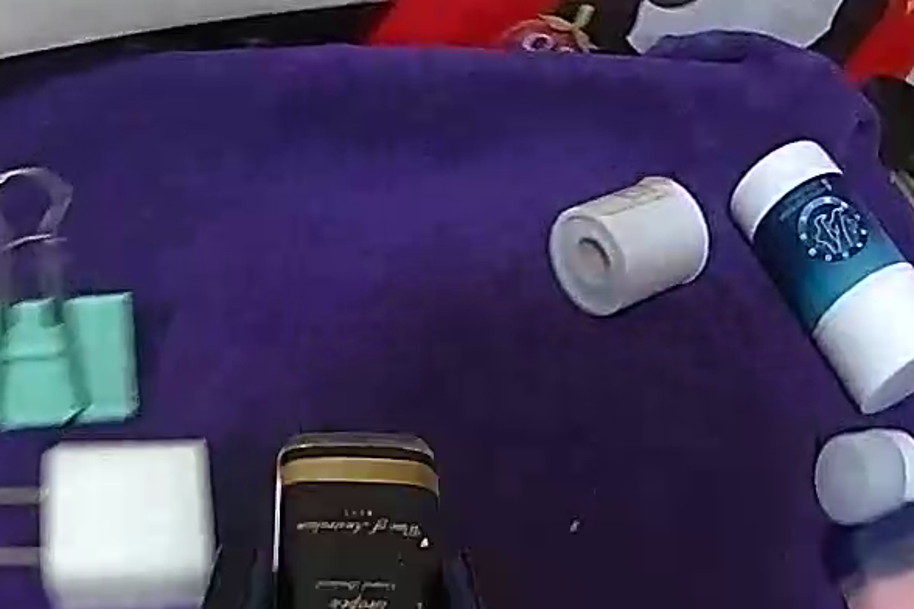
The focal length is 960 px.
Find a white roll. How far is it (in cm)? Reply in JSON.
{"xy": [630, 246], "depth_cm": 22.7}
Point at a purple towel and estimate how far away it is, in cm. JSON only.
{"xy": [373, 188], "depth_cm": 24.9}
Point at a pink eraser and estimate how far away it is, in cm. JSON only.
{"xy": [913, 600], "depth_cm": 18.8}
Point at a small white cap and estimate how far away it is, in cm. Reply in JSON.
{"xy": [871, 476], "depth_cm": 20.3}
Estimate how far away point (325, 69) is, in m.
0.24
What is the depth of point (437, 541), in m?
0.12
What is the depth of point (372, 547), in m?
0.12
